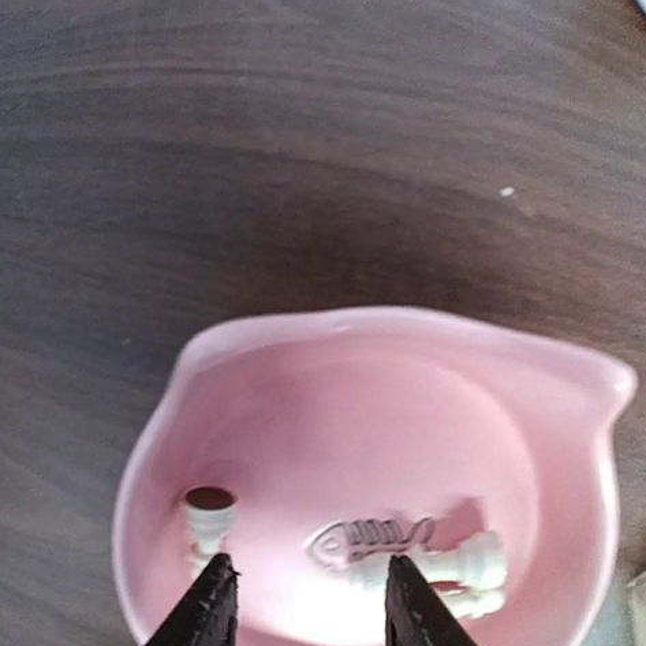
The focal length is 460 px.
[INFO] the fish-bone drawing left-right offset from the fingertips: right: 1.6 centimeters
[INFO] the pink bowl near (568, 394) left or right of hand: right
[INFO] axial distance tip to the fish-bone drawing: 2.6 centimeters
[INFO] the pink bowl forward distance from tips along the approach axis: 1.2 centimeters
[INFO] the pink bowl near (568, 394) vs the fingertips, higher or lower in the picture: higher
